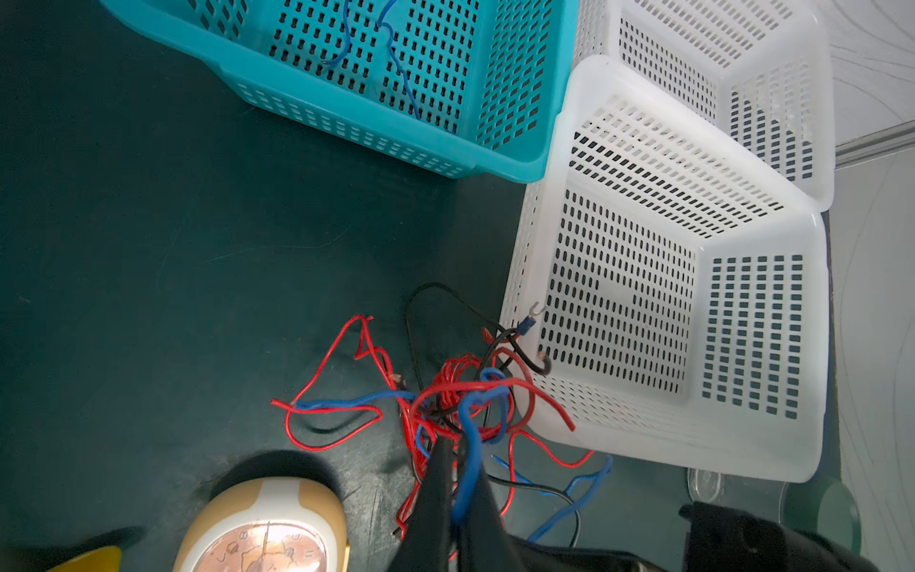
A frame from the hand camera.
Query: A crop window starts centred on the image; to move it farther from the white basket @ [672, 243], should it slide left or right?
Result: left
Query: If this photo were rotated 360 degrees, which side would the white basket @ [672, 243] be on, right or left?
Result: right
